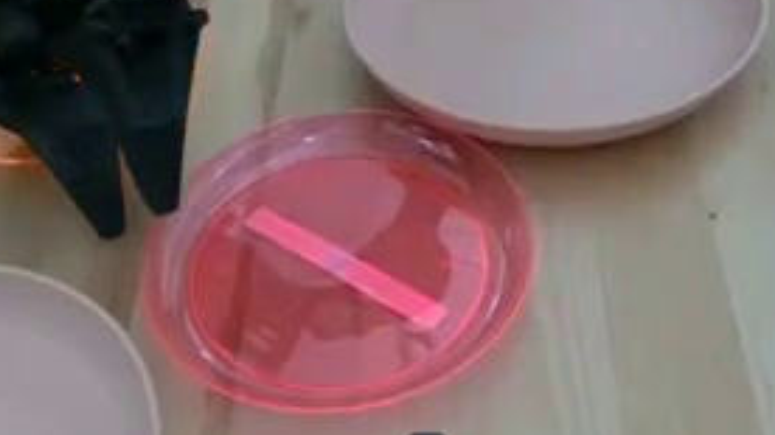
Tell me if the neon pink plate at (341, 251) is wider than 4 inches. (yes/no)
Yes.

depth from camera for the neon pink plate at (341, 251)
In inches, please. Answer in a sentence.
I'd say 15 inches.

